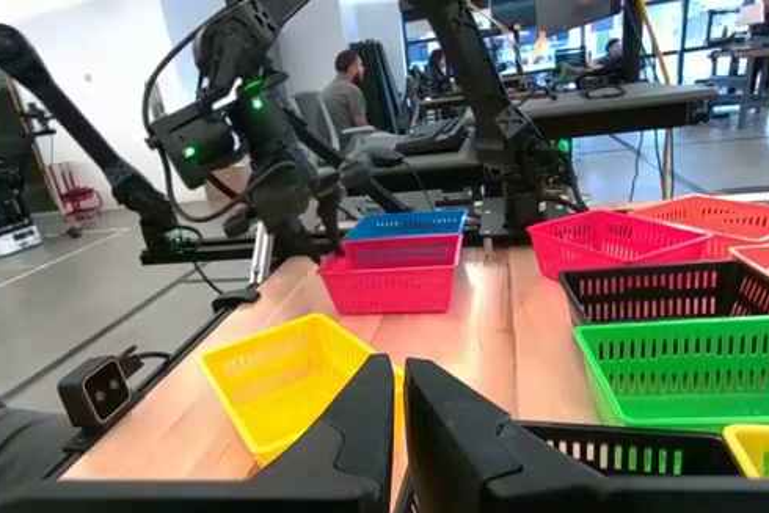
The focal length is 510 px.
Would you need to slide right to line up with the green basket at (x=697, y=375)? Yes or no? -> Yes
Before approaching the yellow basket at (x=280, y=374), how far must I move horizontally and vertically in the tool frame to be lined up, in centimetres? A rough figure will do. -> Left by 8 cm, then down by 17 cm
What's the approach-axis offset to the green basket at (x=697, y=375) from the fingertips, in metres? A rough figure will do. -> Approximately 0.22 m
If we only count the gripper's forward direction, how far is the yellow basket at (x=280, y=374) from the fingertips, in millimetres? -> Approximately 300 mm
